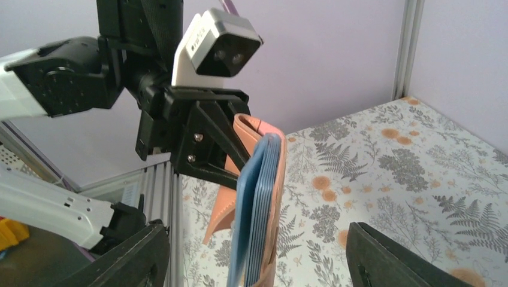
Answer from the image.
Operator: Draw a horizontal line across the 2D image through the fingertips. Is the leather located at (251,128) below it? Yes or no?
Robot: No.
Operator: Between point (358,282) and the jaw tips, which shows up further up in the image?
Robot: The jaw tips.
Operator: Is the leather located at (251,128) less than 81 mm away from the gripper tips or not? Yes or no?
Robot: No.
